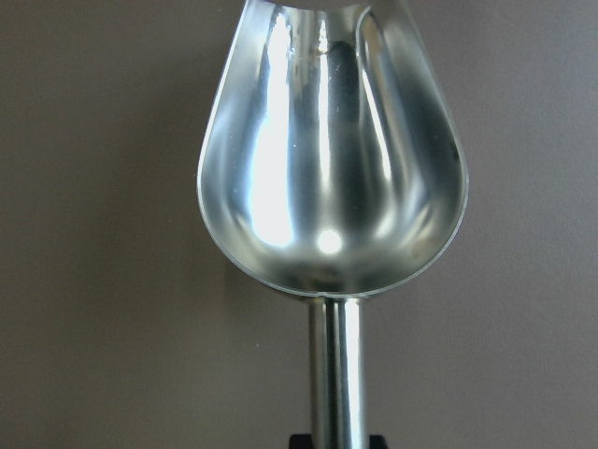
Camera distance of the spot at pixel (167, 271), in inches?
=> 8.7 inches.
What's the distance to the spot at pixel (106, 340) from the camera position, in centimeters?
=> 22.0 centimeters.
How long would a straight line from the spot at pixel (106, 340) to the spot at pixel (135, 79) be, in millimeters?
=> 136 millimeters.
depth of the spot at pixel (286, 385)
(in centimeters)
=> 21.7 centimeters.
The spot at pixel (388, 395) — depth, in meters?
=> 0.216 meters.
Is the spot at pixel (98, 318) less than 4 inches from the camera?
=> No.
